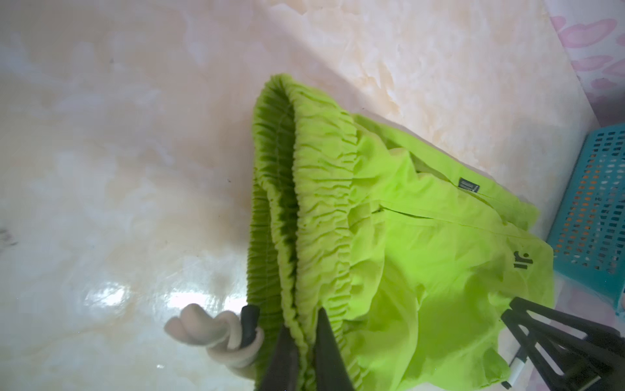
1. What's the 3D distance the spot at (145, 24) to the spot at (239, 269)? Round it. Tell me briefly.
The spot at (145, 24) and the spot at (239, 269) are 0.16m apart.
2. Could you estimate how far the spot at (288, 46) is from the camera? Round it. Tell me briefly.
The range from the camera to the spot at (288, 46) is 0.17m.
3. i need the depth for the spot at (90, 96)
Round it. Tell me briefly.
From the viewpoint of this photo, the spot at (90, 96) is 0.12m away.
4. How far is the spot at (502, 203) from the spot at (214, 41)? Round it. Tell me briefly.
As the crow flies, the spot at (502, 203) to the spot at (214, 41) is 0.42m.
